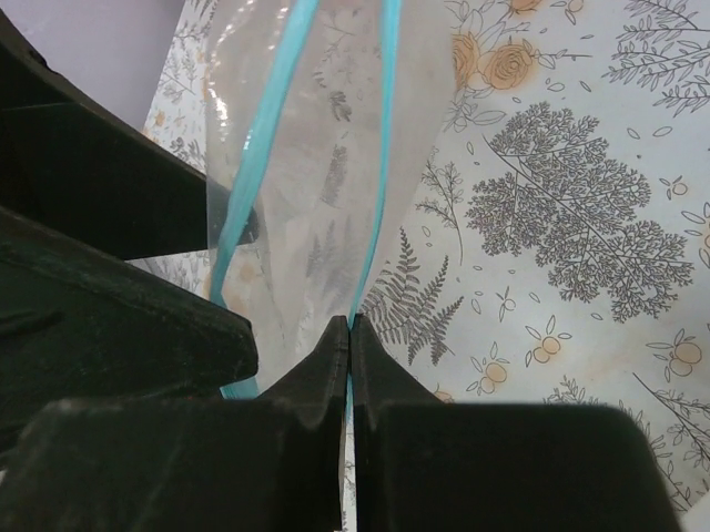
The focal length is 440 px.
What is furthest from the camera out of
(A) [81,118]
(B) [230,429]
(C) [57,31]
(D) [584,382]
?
(C) [57,31]

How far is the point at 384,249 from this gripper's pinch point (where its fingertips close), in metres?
0.167

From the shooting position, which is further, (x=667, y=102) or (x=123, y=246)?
(x=667, y=102)

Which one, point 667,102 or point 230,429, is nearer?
point 230,429

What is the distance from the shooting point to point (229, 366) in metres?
0.088

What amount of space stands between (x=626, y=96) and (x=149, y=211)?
23.0cm

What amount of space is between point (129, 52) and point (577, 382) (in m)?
0.595

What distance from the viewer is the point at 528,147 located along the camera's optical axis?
0.820 feet

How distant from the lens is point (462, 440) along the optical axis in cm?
3.2

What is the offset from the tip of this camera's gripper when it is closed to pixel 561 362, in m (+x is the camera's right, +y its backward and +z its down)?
(0.114, -0.087, 0.031)

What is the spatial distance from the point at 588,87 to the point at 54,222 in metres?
0.253

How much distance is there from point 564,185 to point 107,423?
251mm

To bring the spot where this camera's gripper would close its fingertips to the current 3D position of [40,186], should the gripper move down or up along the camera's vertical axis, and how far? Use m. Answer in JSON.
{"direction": "up", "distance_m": 0.045}

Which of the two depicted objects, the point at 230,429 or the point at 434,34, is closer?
the point at 230,429

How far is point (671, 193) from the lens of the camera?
207 mm

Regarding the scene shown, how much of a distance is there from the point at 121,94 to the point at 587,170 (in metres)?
0.561

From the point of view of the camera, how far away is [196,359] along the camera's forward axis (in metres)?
0.084

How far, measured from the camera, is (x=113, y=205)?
0.139 m

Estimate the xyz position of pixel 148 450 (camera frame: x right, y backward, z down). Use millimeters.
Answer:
(-15, -31, 13)

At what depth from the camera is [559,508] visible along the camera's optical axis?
0.095ft

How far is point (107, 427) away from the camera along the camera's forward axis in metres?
0.033

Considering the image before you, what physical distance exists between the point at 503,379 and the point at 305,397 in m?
0.204

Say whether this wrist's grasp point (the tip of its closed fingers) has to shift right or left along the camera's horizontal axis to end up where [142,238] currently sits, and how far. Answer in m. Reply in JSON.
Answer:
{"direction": "left", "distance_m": 0.070}

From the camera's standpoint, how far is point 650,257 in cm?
21.1

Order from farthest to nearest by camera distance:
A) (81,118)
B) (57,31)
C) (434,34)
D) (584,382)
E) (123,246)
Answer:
(57,31), (434,34), (584,382), (123,246), (81,118)

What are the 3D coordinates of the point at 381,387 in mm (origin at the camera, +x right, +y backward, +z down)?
(5, -86, 23)

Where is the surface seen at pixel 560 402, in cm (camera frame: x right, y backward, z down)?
(11.1, -23.5, 7.2)
